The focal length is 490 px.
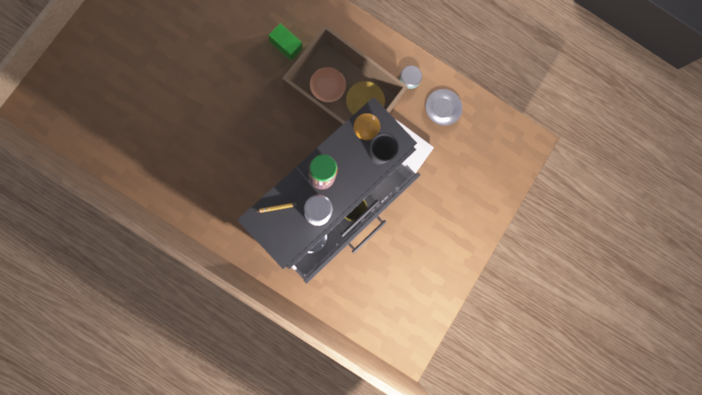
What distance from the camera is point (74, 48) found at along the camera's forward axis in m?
1.846

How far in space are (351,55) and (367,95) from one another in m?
0.163

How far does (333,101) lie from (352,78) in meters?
0.118

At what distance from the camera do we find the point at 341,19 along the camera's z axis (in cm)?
195.0

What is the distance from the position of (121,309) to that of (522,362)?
2.017 m

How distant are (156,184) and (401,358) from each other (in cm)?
111.1

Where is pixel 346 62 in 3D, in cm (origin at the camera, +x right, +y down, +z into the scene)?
(-1.7, -52.9, 192.9)

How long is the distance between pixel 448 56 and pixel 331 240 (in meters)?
1.552

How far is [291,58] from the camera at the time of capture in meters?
1.892

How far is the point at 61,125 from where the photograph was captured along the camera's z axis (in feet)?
5.942

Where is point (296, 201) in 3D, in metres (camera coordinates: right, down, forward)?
(-0.141, 0.009, 1.273)

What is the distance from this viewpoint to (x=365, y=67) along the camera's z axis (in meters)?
1.881

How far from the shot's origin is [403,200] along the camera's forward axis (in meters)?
1.891

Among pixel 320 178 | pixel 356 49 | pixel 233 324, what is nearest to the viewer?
pixel 320 178

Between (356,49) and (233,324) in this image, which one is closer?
(356,49)

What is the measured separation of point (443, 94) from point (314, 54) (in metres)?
0.526

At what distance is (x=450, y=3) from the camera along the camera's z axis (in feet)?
8.879

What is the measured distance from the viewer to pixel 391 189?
158.8cm

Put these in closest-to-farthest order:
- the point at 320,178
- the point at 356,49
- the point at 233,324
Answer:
the point at 320,178
the point at 356,49
the point at 233,324

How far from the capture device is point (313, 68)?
191.5cm

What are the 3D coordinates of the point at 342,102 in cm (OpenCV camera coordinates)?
(-3.2, -36.9, 191.0)

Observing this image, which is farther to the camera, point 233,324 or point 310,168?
point 233,324

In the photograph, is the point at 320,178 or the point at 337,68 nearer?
the point at 320,178
